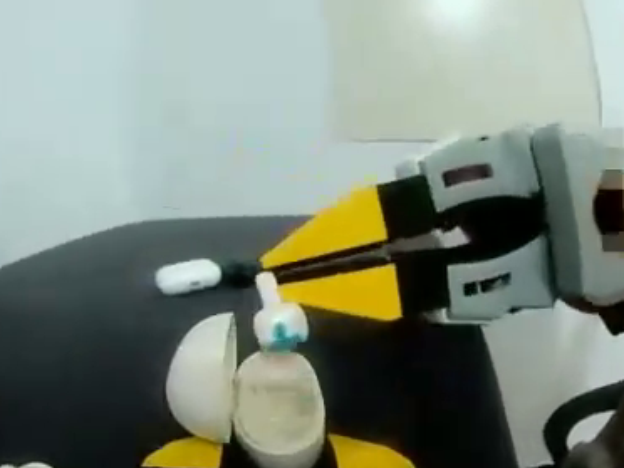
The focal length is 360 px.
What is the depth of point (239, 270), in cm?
31.7
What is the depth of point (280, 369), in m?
0.114
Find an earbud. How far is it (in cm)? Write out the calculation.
Location: (282, 329)
Edges: (257, 312), (304, 312)
Apparent size = 304 - 257 = 47 px
Physical size: about 1.7 cm
Depth = focal length * physical size / apparent size = 360 * 1.7 / 47 = 13.0 cm
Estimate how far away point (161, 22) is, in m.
0.642
